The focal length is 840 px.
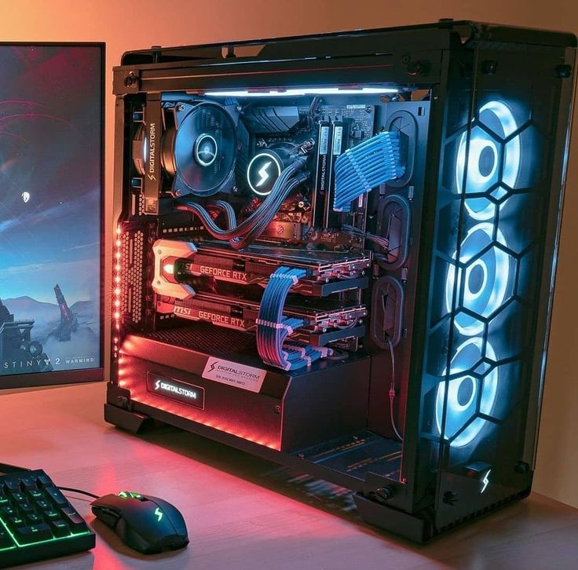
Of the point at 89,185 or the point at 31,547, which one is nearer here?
the point at 31,547

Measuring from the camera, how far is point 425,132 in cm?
116

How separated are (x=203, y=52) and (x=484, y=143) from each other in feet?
1.60

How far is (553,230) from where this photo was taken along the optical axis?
111 centimetres

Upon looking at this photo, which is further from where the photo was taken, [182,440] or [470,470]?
[182,440]

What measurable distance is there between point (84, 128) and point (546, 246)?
67 cm

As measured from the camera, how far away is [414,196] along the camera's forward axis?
1131 mm

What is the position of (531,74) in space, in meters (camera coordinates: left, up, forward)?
(-0.30, 0.26, 1.06)

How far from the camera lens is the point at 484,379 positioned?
111cm

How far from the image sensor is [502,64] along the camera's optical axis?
1006 mm

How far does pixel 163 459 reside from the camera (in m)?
1.28

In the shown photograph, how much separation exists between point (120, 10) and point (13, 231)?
76 cm

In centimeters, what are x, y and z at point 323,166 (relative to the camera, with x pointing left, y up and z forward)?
(-5, 18, 127)

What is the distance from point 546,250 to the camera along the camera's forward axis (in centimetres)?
111

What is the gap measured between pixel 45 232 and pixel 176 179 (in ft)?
0.74

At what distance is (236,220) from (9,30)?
0.68 meters

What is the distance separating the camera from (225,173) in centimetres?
139

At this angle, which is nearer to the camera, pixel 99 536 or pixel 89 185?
pixel 99 536

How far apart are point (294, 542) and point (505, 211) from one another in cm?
49

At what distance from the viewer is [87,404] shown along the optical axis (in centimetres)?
152

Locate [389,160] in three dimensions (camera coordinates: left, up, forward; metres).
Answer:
(-0.13, 0.17, 1.13)
